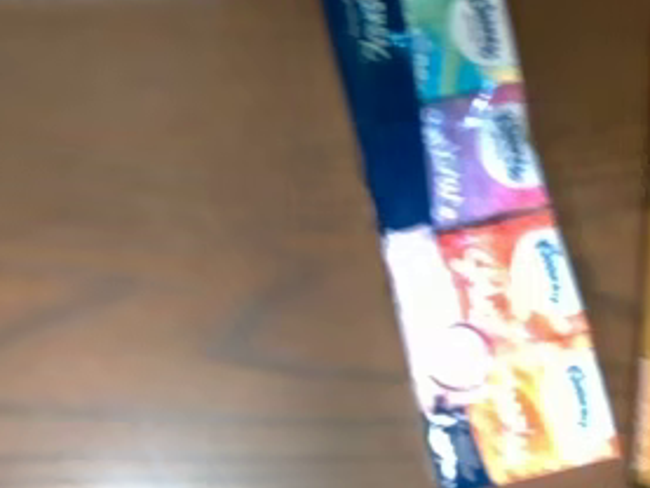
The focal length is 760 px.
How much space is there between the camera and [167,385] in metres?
0.358

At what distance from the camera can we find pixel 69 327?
359mm

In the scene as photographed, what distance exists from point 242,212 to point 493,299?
0.417 feet

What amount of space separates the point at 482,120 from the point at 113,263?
0.595 ft

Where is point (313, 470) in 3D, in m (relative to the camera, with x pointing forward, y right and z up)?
(0.355, -0.005, -0.105)

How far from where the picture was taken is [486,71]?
31.2 cm

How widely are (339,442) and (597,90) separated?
0.210 m

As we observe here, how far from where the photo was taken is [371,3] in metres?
0.316

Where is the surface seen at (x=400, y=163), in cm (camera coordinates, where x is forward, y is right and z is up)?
(30.8, 3.1, 3.3)

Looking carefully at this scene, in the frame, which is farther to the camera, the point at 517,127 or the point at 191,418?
the point at 191,418

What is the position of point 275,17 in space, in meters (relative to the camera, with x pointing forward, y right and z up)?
(0.369, -0.023, 0.110)

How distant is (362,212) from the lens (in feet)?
1.190

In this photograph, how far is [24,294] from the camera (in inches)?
14.19

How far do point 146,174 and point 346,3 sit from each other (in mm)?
124

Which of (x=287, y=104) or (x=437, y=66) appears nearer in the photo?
(x=437, y=66)

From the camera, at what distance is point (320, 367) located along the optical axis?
14.09 inches

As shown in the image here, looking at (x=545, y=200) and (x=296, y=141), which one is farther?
(x=296, y=141)

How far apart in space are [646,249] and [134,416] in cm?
25.5

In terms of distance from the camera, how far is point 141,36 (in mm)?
368

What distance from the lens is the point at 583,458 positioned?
0.304 m

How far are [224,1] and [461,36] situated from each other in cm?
12.3
